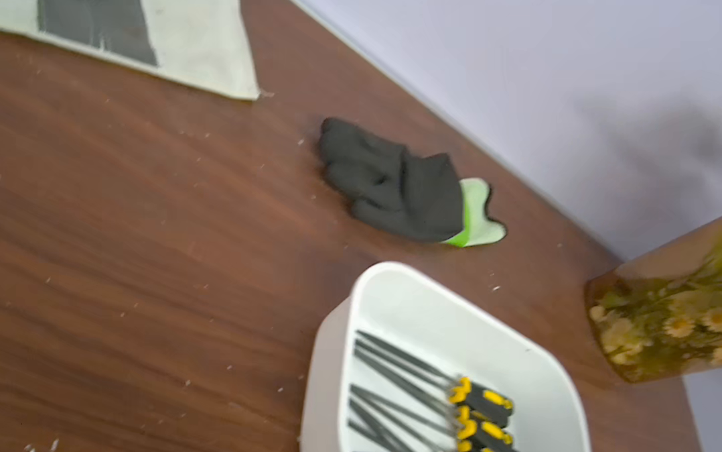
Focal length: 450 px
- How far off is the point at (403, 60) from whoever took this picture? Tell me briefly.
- Along the camera's viewing axis, the point at (403, 60) is 59.0cm out.
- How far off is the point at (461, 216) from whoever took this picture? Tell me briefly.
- Along the camera's viewing axis, the point at (461, 216) is 49.8cm out.
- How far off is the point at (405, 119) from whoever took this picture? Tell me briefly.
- Along the camera's viewing axis, the point at (405, 119) is 55.6cm out.
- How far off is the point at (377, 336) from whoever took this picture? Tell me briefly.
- Along the camera's viewing axis, the point at (377, 336) is 36.4cm out.
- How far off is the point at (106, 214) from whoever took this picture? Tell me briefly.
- Along the camera's viewing axis, the point at (106, 214) is 27.1cm out.
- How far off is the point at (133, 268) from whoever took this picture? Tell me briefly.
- Along the camera's viewing axis, the point at (133, 268) is 26.6cm out.
